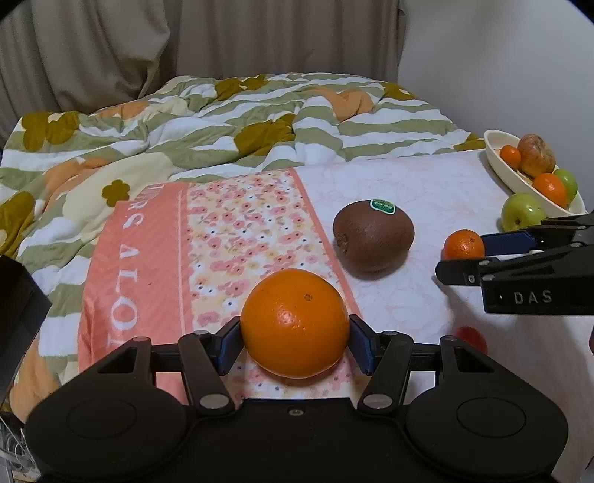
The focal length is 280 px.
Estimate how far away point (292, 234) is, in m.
0.219
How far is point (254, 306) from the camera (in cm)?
12.8
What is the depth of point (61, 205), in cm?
45.4
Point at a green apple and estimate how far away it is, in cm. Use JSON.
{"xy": [520, 212], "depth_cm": 19.8}
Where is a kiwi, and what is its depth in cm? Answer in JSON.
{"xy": [372, 239], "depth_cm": 17.5}
